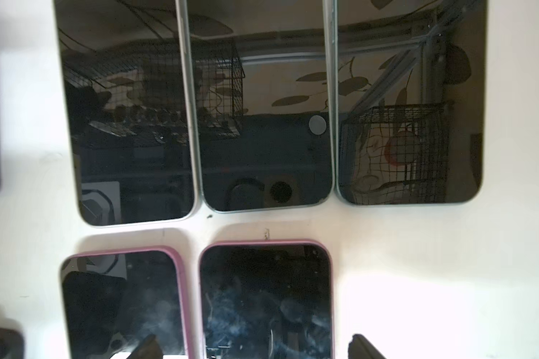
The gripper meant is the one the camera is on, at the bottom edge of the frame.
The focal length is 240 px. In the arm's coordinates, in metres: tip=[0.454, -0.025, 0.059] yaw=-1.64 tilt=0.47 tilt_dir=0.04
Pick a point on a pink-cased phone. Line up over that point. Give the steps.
Pink-cased phone: at (266, 299)
Where the gripper would land: (256, 308)
Error right in the picture ≈ 0.005 m
Error up in the picture ≈ 0.005 m
Picture right, in the arm's axes = (cos(yaw), sin(yaw)) = (cos(-1.64), sin(-1.64)) = (-0.069, -0.998)
Picture up, in the arm's axes = (-sin(yaw), cos(yaw)) = (0.998, -0.069)
Move = error right * picture right + error up * picture up = 0.005 * (-0.069, -0.998) + 0.005 * (0.998, -0.069) = (0.005, -0.005) m
New position = tip + move = (0.454, -0.025) + (0.005, -0.005) = (0.459, -0.030) m
Distance to move = sqrt(0.005^2 + (-0.005)^2) = 0.007 m
Lined up to begin with (within 0.02 m)? 0.007 < 0.02, so yes
